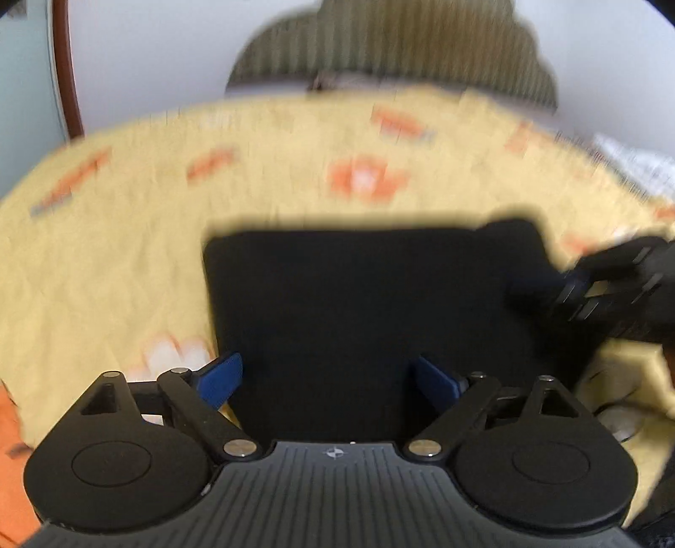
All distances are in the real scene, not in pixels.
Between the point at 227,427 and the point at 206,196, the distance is 0.288 meters.
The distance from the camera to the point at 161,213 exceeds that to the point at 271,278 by 0.082 meters.
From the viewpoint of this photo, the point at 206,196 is 0.303 meters away.
